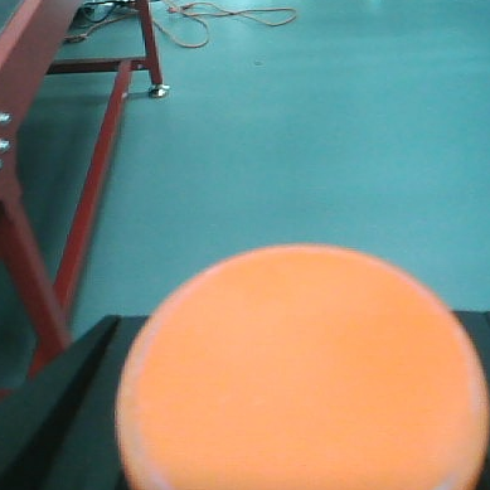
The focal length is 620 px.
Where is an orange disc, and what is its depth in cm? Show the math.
Pixel: (301, 377)
Opposite edges: (122, 376), (483, 376)
Apparent size = 483 - 122 = 361 px
True size ~ 4.8 cm
Distance from the camera = focal length * true size / apparent size = 620 * 4.8 / 361 = 8.2 cm
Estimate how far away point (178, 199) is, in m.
1.797
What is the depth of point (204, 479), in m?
0.071
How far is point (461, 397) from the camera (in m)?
0.080
